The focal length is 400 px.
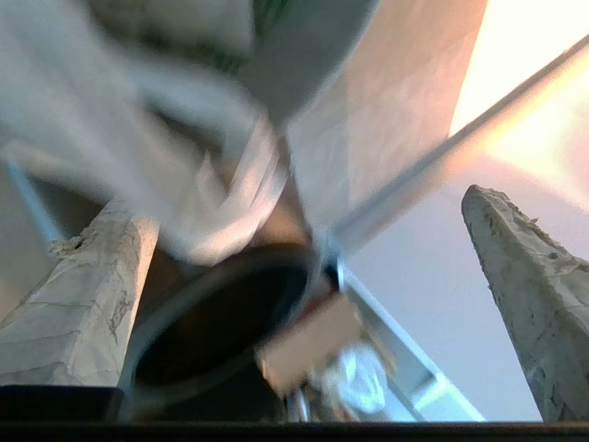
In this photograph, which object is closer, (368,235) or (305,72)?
(305,72)

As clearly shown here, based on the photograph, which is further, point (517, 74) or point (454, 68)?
point (517, 74)

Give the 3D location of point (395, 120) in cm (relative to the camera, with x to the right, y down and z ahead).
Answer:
(23.2, -23.1, 92.5)

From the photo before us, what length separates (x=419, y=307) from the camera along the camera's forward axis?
3.151 feet

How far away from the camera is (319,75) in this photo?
0.21 meters

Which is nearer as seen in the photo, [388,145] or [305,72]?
[305,72]

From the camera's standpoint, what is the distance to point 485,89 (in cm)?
113.1

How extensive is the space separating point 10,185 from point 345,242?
0.82 meters

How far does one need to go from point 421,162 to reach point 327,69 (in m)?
1.06

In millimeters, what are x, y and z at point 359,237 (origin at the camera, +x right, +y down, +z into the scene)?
(179, 47, 1104)

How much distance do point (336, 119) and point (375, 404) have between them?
31.29 inches

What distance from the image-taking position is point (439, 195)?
43.68 inches

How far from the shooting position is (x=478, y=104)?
116.8 cm

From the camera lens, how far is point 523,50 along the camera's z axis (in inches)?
43.71

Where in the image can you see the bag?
[134,123]

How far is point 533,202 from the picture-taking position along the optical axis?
3.466 ft

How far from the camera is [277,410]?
1023 millimetres

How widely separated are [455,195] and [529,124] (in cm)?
34.1
